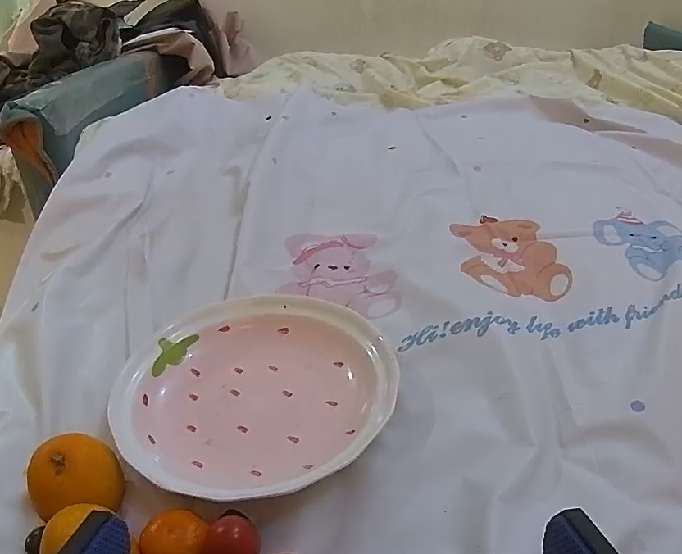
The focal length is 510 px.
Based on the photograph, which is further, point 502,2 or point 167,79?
point 502,2

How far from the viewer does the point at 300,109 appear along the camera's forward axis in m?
0.82

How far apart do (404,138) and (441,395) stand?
505mm

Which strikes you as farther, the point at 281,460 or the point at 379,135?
the point at 379,135

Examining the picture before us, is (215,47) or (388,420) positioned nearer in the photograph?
(388,420)

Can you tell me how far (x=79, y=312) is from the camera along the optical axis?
421 millimetres

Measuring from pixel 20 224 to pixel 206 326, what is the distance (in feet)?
2.25

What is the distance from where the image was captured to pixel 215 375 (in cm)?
37.3

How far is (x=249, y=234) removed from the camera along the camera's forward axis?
51.0 centimetres

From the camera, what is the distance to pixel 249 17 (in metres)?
1.47

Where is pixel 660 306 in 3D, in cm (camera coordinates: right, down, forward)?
(27.5, 1.3, 37.5)

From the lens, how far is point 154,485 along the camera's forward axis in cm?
27.8

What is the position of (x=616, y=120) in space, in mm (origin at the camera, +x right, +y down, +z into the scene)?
(491, -306, 792)

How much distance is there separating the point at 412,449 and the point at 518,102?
30.80 inches

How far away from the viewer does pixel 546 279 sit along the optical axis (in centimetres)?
42.7

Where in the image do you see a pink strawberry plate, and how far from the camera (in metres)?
(254, 395), 0.353 metres

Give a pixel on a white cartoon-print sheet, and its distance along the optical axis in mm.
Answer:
[520,482], 257 mm

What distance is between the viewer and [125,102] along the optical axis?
791mm

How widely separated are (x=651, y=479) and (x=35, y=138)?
2.316 ft
